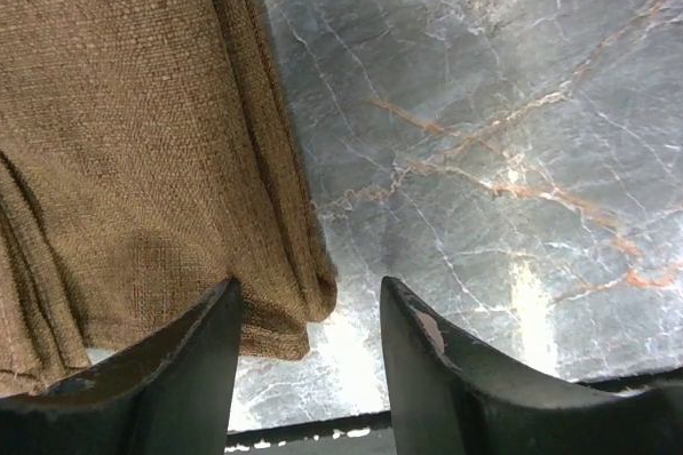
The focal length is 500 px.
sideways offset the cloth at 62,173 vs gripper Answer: 68 mm to the left, roughly.
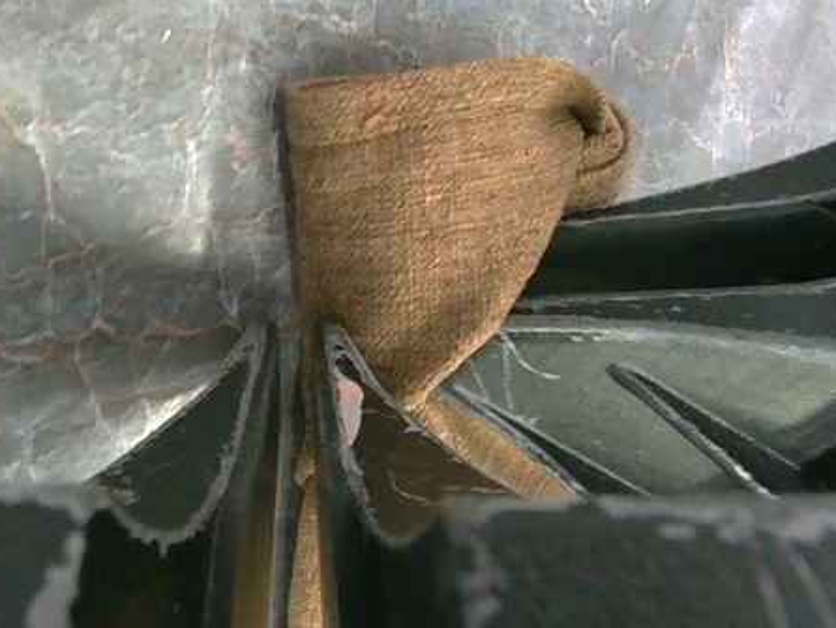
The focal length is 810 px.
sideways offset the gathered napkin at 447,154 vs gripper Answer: 25 mm to the right, roughly.
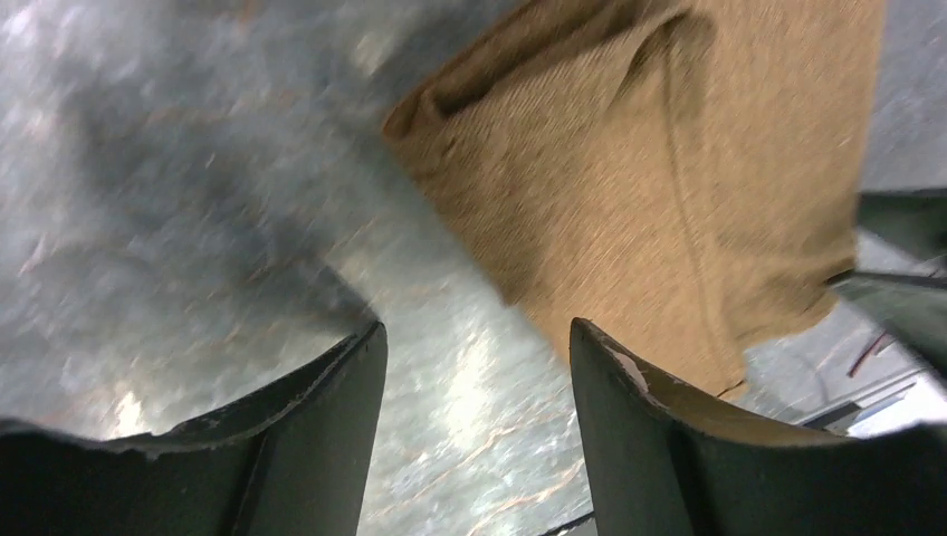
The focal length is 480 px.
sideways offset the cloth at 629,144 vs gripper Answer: 48 mm to the right, roughly.
